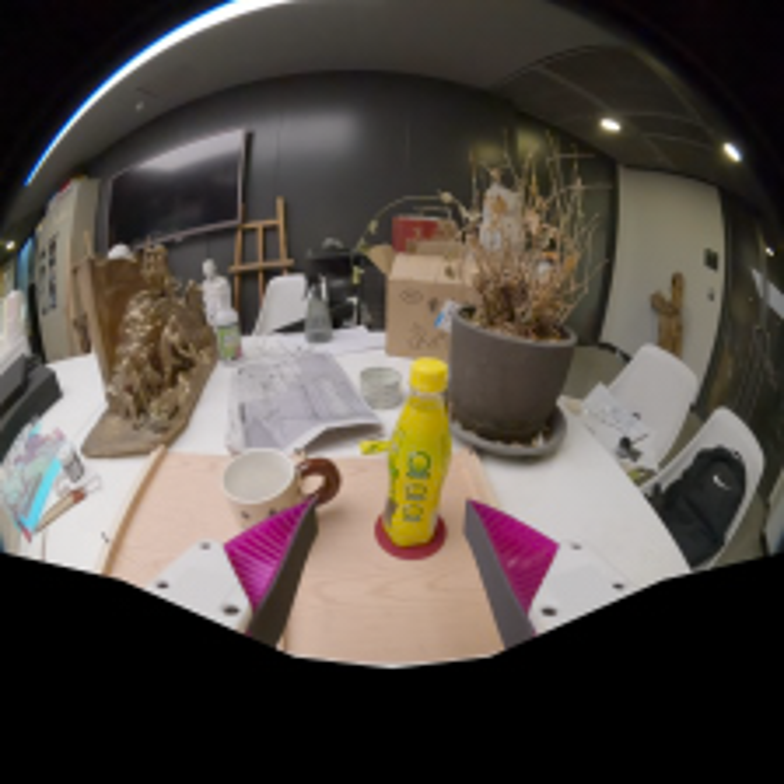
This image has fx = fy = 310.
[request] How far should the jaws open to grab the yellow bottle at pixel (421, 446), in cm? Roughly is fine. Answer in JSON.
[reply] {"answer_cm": 5}
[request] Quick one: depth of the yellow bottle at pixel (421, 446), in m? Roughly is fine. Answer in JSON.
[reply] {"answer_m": 0.26}
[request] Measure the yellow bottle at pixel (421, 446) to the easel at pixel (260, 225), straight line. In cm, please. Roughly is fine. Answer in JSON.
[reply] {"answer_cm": 237}
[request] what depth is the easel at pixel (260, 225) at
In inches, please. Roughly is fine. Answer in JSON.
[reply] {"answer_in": 76}
